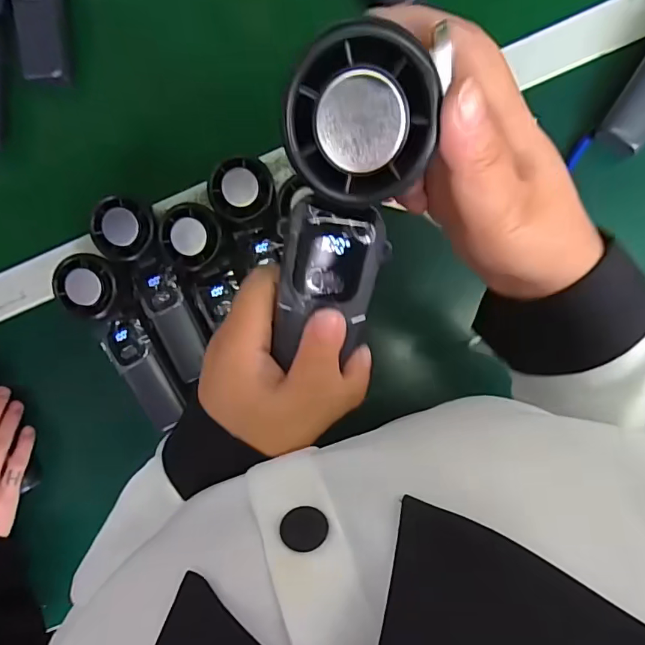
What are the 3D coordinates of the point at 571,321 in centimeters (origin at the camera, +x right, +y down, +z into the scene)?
(12.0, 0.1, 23.1)

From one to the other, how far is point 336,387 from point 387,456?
49mm

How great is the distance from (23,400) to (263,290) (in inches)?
14.12

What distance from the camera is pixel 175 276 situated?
1.421 ft

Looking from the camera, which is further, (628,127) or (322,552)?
(628,127)

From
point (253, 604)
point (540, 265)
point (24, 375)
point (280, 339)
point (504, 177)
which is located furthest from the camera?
point (24, 375)

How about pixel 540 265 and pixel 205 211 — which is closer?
pixel 540 265

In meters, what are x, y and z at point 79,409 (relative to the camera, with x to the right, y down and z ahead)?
(-0.258, 0.095, 0.501)

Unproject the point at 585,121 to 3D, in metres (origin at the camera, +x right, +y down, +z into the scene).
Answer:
(0.229, -0.170, 0.448)

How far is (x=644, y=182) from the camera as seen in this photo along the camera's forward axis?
0.604m

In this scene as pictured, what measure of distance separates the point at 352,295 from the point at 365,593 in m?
0.123

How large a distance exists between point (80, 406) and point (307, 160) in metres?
0.433

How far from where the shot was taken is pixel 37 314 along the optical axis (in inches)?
18.34

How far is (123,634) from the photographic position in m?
0.154

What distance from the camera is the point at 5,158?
49.0 centimetres

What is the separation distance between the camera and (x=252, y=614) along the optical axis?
14.8cm

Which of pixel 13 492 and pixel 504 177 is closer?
pixel 504 177

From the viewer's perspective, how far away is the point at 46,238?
0.526 meters

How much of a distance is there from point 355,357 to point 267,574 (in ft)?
0.360

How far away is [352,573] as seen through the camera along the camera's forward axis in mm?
165

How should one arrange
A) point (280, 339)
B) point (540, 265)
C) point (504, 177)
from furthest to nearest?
1. point (280, 339)
2. point (540, 265)
3. point (504, 177)

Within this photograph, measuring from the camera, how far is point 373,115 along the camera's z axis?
0.173m

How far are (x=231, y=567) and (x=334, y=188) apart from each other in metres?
0.145
